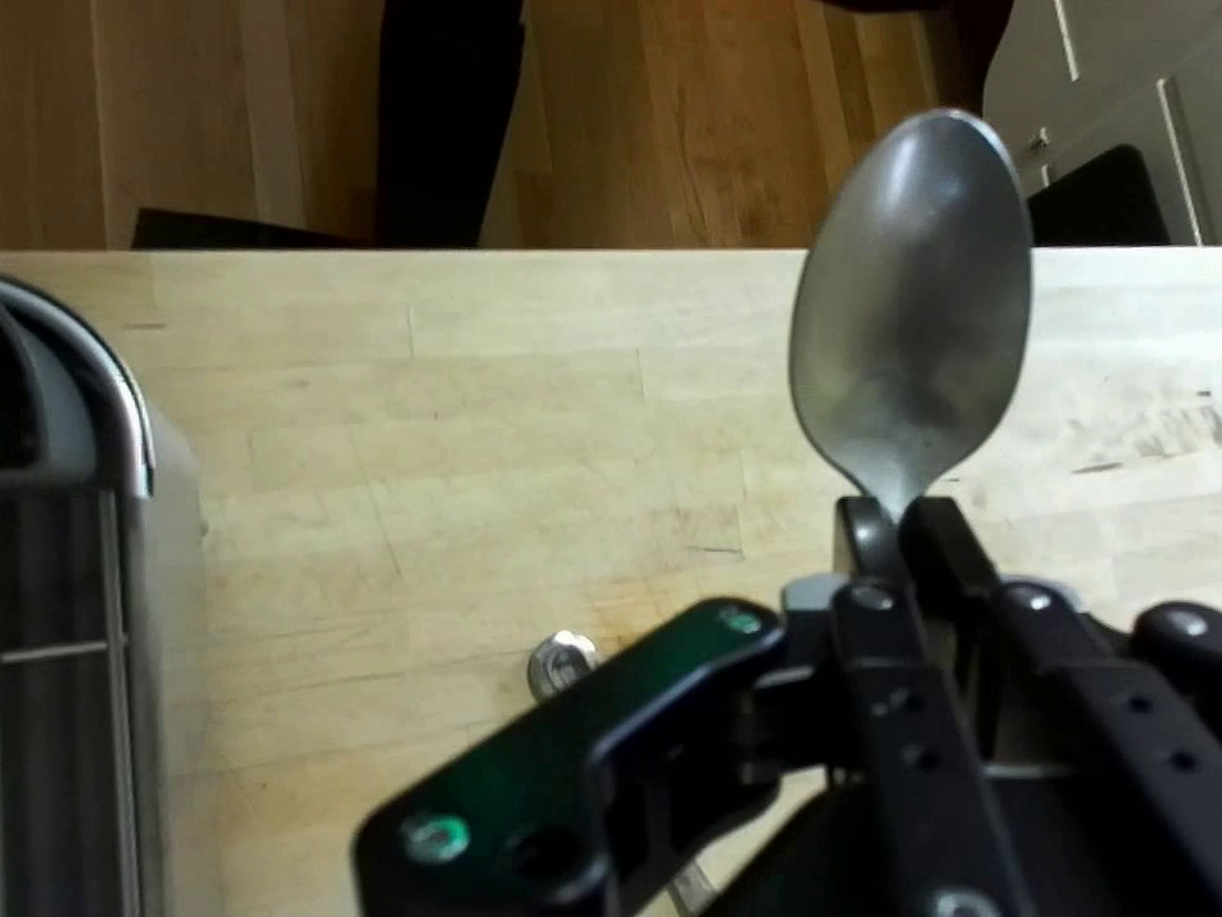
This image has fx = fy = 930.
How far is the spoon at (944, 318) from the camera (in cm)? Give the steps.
Actual size ≈ 4.4 cm
Endpoints: (798, 286), (1027, 337)
Apparent size = √((1027 - 798)² + (337 - 286)²) = 235 px
Distance = focal length · actual size / apparent size = 930 · 4.4 / 235 = 17.4 cm
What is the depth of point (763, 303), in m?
0.422
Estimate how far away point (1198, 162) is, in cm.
109.1
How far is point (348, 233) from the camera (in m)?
1.274
